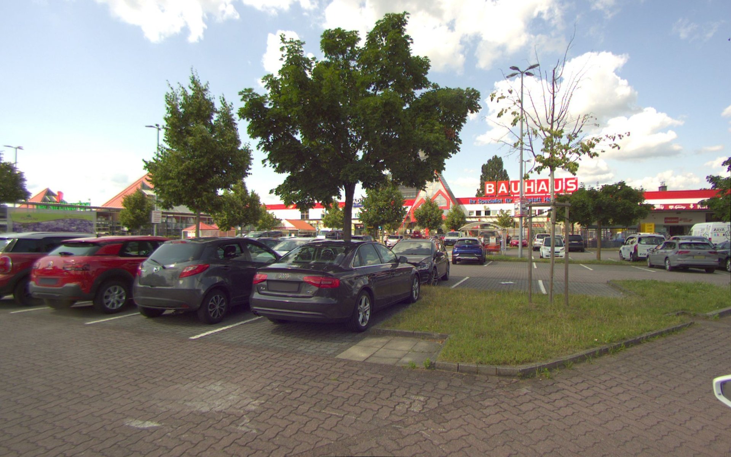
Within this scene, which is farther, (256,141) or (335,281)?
(256,141)

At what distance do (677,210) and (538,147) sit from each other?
78.2 m

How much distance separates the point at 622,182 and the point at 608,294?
16187 mm

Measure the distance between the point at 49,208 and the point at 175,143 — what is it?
39288 mm

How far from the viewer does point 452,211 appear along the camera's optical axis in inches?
2403

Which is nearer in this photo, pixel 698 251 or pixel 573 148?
pixel 573 148

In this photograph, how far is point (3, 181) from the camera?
18.0 m

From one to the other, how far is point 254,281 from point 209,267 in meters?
1.19

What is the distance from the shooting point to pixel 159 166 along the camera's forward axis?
12003 millimetres

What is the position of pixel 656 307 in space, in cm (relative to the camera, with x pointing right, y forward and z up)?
(540, 702, -137)

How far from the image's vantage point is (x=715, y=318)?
6799mm

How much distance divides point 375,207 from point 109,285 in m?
21.4

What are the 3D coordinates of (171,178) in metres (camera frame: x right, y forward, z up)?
(-6.20, 11.81, 1.60)

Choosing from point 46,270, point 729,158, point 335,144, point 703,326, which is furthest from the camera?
point 729,158

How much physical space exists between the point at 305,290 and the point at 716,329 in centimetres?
650

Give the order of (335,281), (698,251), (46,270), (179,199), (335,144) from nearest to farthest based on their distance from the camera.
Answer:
1. (335,281)
2. (46,270)
3. (335,144)
4. (179,199)
5. (698,251)

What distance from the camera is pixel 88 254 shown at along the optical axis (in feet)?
23.4

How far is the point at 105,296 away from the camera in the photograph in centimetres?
728

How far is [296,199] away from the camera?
38.0 ft

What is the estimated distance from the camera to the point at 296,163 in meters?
9.91

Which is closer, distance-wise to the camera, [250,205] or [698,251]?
[698,251]

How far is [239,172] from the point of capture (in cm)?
1363

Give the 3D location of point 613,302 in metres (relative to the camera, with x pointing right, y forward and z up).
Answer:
(4.97, 7.59, -1.39)
